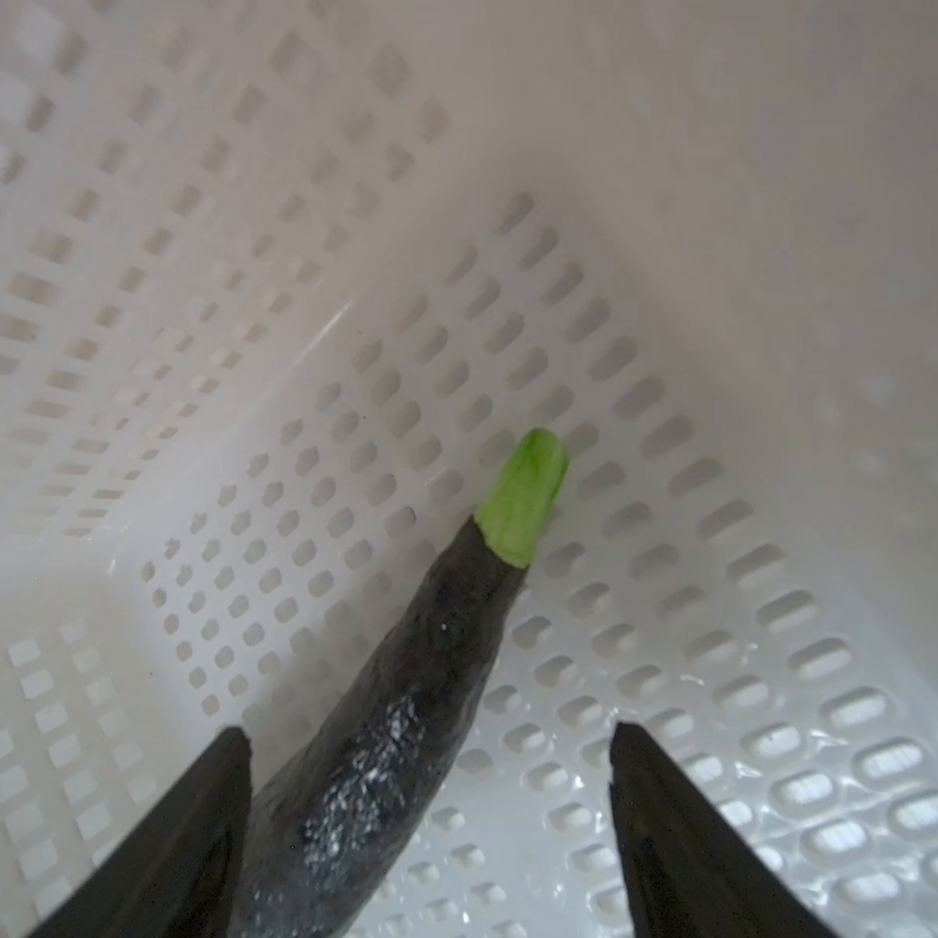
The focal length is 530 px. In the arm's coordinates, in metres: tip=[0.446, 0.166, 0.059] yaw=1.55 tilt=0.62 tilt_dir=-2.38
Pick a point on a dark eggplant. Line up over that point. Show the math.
Dark eggplant: at (417, 649)
Where the gripper would land: (470, 703)
Error right in the image ≈ -0.010 m
Error up in the image ≈ 0.011 m
Image right, in the arm's axes = (cos(yaw), sin(yaw)) = (cos(1.55), sin(1.55)) = (0.021, 1.000)
Image up, in the arm's axes = (-sin(yaw), cos(yaw)) = (-1.000, 0.021)
Move = error right * image right + error up * image up = -0.010 * (0.021, 1.000) + 0.011 * (-1.000, 0.021) = (-0.011, -0.010) m
Target = tip + move = (0.446, 0.166) + (-0.011, -0.010) = (0.435, 0.156) m
Length of the move = sqrt((-0.011)^2 + (-0.010)^2) = 0.015 m
Lined up before moving (within 0.02 m)? 0.015 < 0.02, so yes
